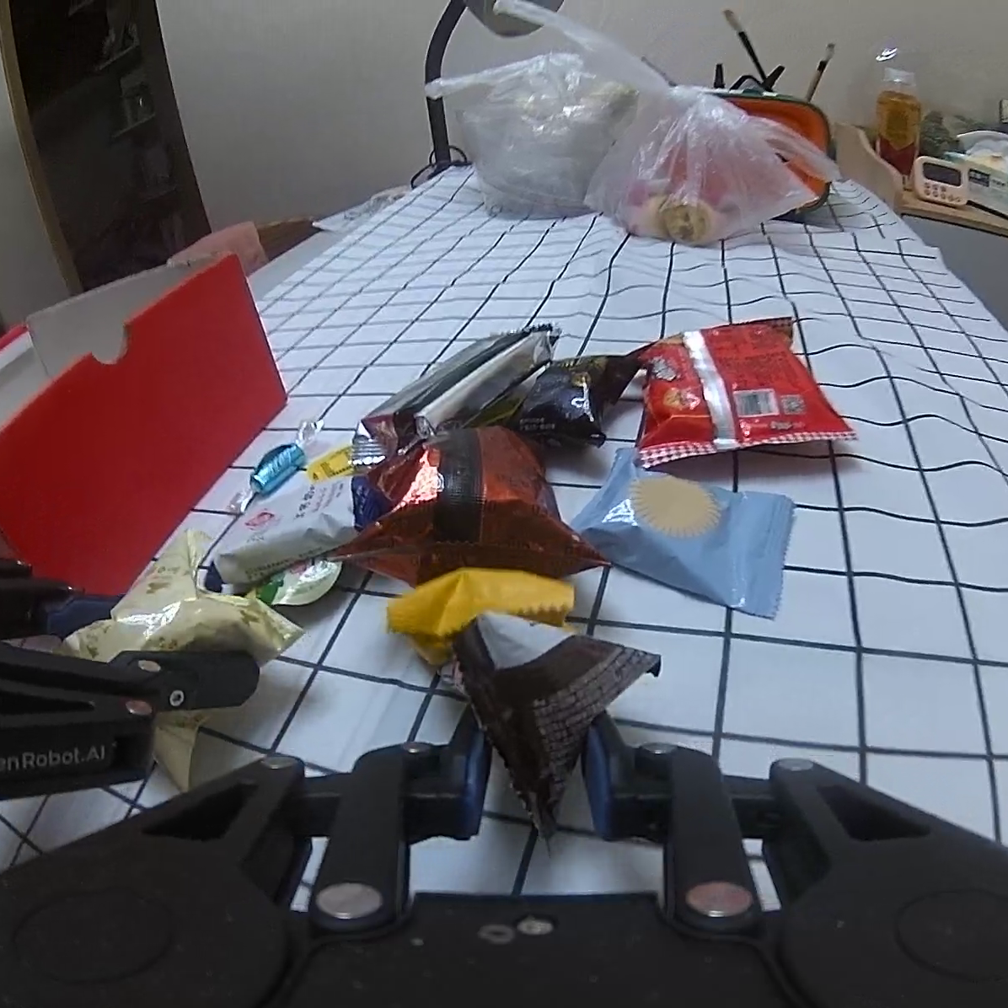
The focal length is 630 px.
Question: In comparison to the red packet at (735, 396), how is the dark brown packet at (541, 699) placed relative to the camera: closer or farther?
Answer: closer

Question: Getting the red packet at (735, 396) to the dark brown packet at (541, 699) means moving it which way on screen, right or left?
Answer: left

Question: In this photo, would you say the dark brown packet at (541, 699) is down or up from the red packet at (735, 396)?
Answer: down

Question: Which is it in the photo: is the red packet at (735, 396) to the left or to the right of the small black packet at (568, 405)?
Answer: right

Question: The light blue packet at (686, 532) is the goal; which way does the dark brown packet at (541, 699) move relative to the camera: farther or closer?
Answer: farther

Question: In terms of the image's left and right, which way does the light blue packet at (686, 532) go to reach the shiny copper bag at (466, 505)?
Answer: left

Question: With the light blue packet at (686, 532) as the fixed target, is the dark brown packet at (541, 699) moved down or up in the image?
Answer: up

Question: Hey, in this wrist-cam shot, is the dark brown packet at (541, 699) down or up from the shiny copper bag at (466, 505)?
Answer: down

